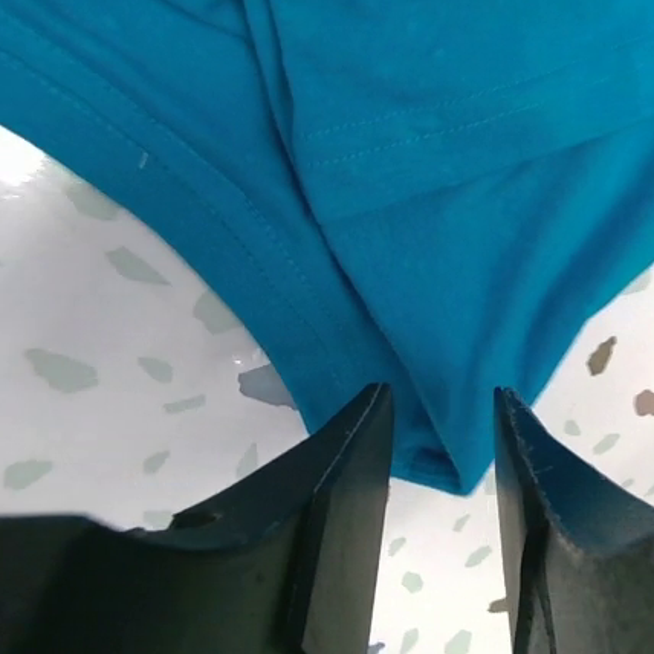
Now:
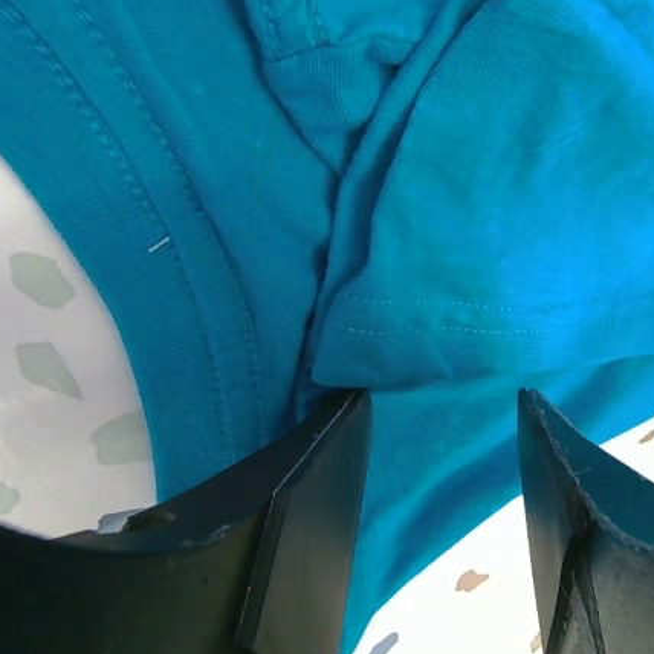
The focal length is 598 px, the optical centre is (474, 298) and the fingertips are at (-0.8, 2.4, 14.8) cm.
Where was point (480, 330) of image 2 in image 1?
[457, 128]
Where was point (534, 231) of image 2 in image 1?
[464, 12]
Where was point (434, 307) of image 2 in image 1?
[392, 122]
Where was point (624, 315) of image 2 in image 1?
[646, 59]
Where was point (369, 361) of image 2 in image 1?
[353, 188]
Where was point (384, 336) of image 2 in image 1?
[350, 160]
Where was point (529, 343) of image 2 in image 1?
[526, 122]
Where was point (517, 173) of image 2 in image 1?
out of view
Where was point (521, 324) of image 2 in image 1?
[500, 106]
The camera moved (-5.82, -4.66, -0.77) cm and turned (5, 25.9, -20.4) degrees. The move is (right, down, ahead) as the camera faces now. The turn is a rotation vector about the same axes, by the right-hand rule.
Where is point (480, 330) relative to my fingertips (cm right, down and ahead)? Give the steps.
Same point in image 1: (457, 128)
Lens distortion: small
Without the rotation = (457, 128) rotated by (-5, -25.9, 20.4) degrees = (233, 124)
Parallax in x = 233 - 480 = -247 px
Pixels from centre = 233 - 474 = -241 px
Depth = (focal length * move right - pixels from centre * move ahead) / parallax = (598 * (-5.82) - (-241) * (-0.77)) / (-247) = (-3480.36 - 185.57) / (-247) = -3665.93 / (-247) = 14.8 cm
Right of the camera = (x - centre x) * depth / focal length = (480 - 474) * 14.8 / 598 = 0.1 cm
Down from the camera = (y - centre y) * depth / focal length = (330 - 298) * 14.8 / 598 = 0.8 cm
From the fingertips = (right, down, depth) - fingertips = (0.1, 0.8, 14.8) - (-0.8, 2.4, 14.8) = (0.9, -1.6, 0.0) cm
Between the fingers? maybe
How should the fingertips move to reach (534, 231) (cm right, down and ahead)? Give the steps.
Same point in image 1: (464, 12)
Lens distortion: small
Without the rotation = (464, 12) rotated by (-5, -25.9, 20.4) degrees = (286, 20)
Parallax in x = 286 - 534 = -248 px
Pixels from centre = 286 - 474 = -188 px
Depth = (focal length * move right - pixels from centre * move ahead) / parallax = (598 * (-5.82) - (-188) * (-0.77)) / (-248) = (-3480.36 - 144.76) / (-248) = -3625.12 / (-248) = 14.6 cm
Right of the camera = (x - centre x) * depth / focal length = (534 - 474) * 14.6 / 598 = 1.5 cm
Down from the camera = (y - centre y) * depth / focal length = (231 - 298) * 14.6 / 598 = -1.6 cm
From the fingertips = (right, down, depth) - fingertips = (1.5, -1.6, 14.6) - (-0.8, 2.4, 14.8) = (2.3, -4.0, -0.2) cm
Between the fingers? no
